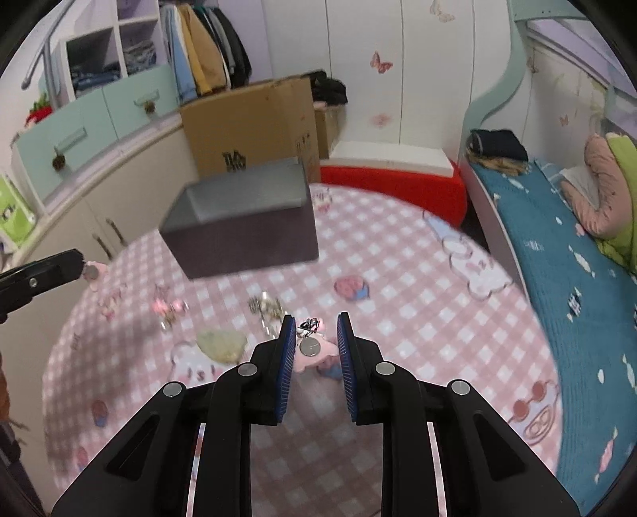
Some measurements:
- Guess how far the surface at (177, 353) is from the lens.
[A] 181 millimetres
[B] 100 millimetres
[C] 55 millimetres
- A
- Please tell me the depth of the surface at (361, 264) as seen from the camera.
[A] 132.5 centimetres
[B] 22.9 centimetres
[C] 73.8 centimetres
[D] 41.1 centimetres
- B
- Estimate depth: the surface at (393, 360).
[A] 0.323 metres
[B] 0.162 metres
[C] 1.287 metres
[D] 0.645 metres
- B
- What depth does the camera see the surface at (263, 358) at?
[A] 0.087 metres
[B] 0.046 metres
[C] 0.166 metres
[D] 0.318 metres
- A
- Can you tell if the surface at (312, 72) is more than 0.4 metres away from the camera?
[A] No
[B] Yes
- B
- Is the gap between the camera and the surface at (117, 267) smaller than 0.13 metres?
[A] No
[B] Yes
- A
